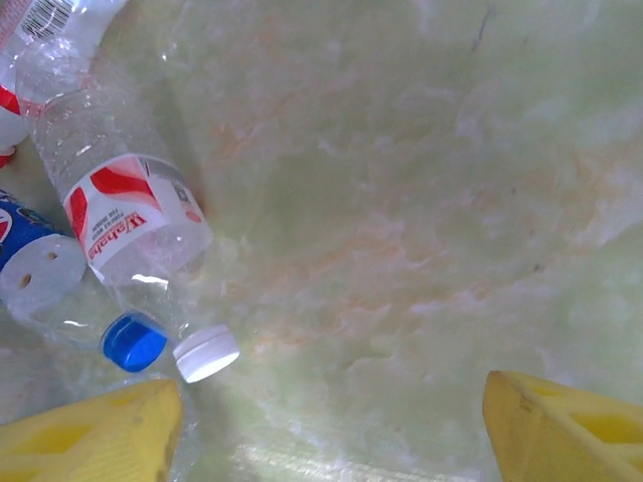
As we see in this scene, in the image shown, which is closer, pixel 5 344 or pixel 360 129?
pixel 360 129

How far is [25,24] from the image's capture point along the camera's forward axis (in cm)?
24.7

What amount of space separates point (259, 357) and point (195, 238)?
0.267ft

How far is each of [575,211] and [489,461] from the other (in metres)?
0.13

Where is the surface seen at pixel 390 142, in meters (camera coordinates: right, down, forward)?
(0.038, -0.057, 0.224)

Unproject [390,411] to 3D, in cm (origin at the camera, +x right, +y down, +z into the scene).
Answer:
(3.6, 9.2, 21.1)

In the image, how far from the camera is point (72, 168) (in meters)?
0.21

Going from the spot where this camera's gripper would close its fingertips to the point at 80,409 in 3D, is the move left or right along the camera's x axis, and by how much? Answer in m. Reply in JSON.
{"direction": "left", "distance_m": 0.049}

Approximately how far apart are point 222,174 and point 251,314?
0.09 metres

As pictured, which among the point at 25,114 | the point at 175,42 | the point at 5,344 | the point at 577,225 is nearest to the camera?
the point at 577,225

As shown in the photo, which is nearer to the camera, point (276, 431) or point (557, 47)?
point (557, 47)

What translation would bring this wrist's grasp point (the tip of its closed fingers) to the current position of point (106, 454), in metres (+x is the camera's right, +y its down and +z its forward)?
(-0.039, 0.000, -0.027)

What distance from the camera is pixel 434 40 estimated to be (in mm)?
222

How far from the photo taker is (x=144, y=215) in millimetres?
199

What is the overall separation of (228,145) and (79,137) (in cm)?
8.4

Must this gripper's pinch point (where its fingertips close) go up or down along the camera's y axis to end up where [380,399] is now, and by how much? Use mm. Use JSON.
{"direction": "down", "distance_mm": 50}

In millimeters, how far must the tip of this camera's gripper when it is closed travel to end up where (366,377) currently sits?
131

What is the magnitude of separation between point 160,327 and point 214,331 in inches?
1.21

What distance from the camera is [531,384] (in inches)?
3.22

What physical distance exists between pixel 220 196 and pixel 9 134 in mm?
182

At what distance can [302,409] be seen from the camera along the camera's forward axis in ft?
0.74

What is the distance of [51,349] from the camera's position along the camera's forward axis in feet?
0.94

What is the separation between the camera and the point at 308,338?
22.8 centimetres

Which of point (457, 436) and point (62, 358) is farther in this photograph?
point (62, 358)

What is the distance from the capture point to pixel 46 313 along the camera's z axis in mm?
217

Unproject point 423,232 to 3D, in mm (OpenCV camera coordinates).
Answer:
(54, -5, 214)

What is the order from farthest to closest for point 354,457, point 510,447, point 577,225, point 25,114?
1. point 25,114
2. point 354,457
3. point 577,225
4. point 510,447
